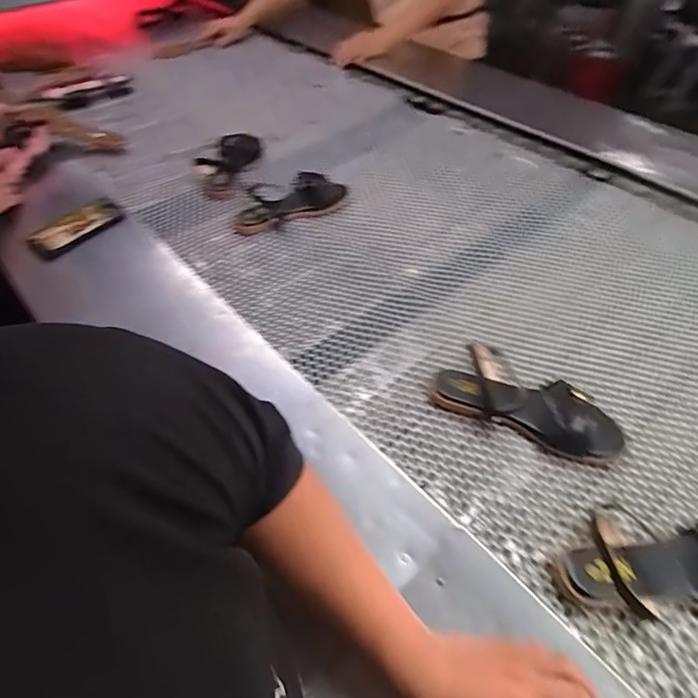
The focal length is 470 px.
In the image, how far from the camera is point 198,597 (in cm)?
25.6

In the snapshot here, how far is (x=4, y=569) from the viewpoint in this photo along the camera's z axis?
0.22m

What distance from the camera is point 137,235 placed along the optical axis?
0.89 m

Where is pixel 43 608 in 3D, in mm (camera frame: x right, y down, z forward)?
(-154, 130, 231)

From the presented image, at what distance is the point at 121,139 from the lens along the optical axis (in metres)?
1.10

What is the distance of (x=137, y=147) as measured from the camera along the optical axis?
1.17 metres

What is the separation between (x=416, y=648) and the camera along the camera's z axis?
381mm

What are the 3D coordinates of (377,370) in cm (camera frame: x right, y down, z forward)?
(4.2, 3.1, 68.9)

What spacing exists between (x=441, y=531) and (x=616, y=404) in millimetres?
333

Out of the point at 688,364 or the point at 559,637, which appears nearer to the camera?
the point at 559,637

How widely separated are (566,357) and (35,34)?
1.75 m

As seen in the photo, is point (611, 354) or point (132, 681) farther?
point (611, 354)

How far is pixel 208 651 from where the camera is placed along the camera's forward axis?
0.825 feet

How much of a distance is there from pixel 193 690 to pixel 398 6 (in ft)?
5.97

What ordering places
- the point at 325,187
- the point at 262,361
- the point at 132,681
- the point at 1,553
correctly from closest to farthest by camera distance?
the point at 1,553
the point at 132,681
the point at 262,361
the point at 325,187

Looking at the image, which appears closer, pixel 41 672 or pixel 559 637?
pixel 41 672

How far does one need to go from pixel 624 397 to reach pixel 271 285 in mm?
568

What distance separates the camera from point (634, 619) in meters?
0.47

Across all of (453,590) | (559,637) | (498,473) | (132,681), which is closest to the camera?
(132,681)

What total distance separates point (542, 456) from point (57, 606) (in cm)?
53.5

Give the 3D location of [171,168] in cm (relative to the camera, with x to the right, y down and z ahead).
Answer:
(-42.3, -43.1, 110.4)

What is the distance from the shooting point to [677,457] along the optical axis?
1.985 ft

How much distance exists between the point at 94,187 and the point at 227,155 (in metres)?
0.37
